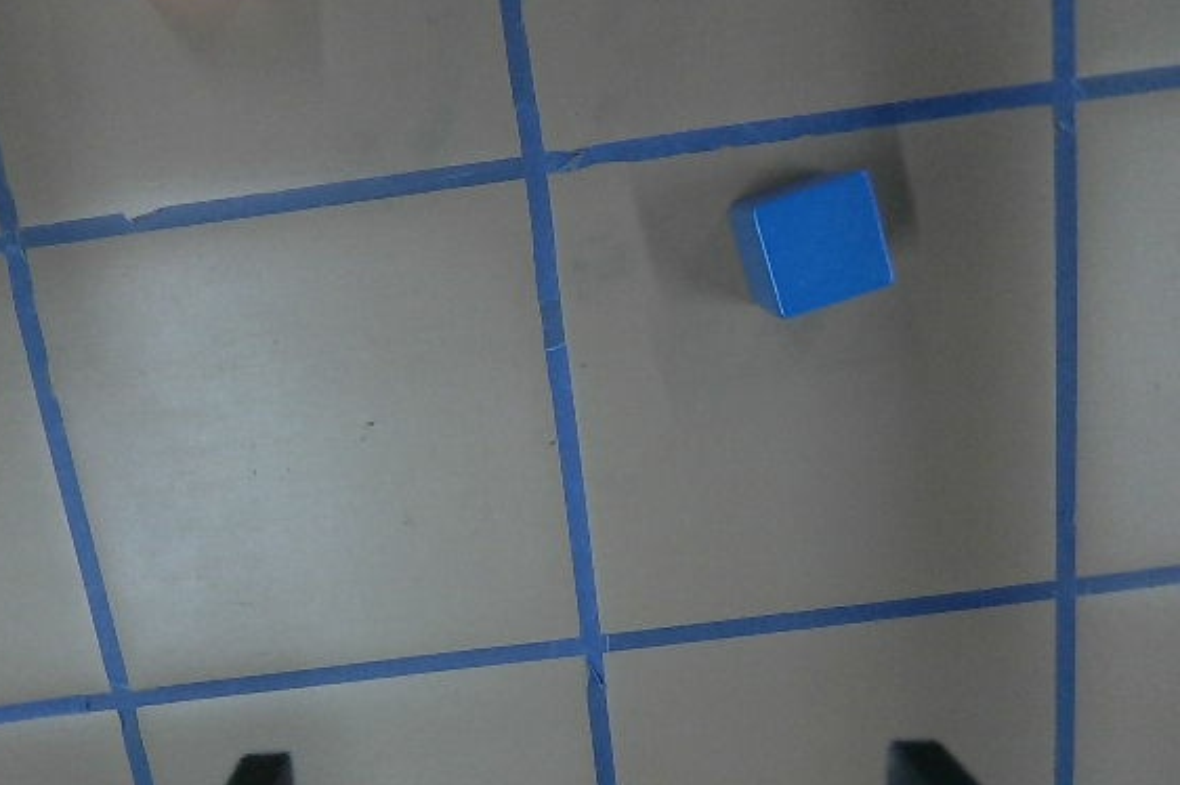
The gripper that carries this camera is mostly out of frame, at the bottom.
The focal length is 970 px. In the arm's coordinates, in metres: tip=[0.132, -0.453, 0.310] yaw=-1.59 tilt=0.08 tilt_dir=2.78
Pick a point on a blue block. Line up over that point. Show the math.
Blue block: pixel (809, 238)
Spot straight below the gripper: (557, 426)
Gap right in the picture: about 0.103 m
Gap up in the picture: about 0.088 m
Picture right, in the arm's axes = (cos(yaw), sin(yaw)) = (cos(-1.59), sin(-1.59)) = (-0.019, -1.000)
Picture up, in the arm's axes = (-sin(yaw), cos(yaw)) = (1.000, -0.019)
Move = gap right * picture right + gap up * picture up = 0.103 * (-0.019, -1.000) + 0.088 * (1.000, -0.019) = (0.086, -0.105) m
New position = tip + move = (0.132, -0.453) + (0.086, -0.105) = (0.218, -0.558) m
Length of the move = sqrt(0.086^2 + (-0.105)^2) = 0.136 m
Lined up to begin with (within 0.02 m)? 0.136 >= 0.02, so no
